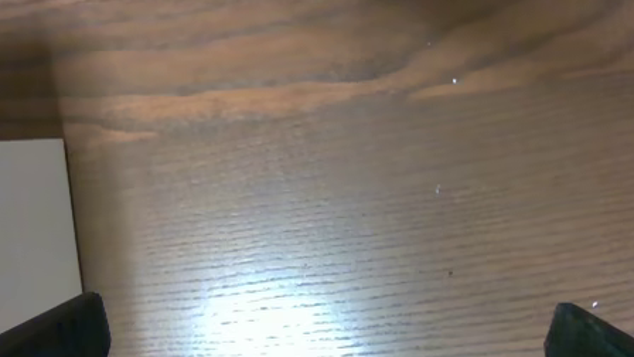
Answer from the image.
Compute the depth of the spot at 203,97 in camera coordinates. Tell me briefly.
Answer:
The camera is 9.8 inches from the spot at 203,97.
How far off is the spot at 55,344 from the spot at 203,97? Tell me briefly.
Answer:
roughly 7.2 inches
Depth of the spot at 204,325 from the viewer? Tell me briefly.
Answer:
Close to 10.3 inches.
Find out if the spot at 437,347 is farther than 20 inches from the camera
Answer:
no
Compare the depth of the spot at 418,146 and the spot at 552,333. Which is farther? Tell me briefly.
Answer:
The farther one is the spot at 418,146.
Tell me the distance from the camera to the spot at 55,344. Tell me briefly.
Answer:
Somewhere near 3.2 inches.
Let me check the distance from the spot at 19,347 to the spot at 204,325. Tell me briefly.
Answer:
approx 7.7 inches
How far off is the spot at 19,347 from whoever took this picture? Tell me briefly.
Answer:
That's 2.9 inches.
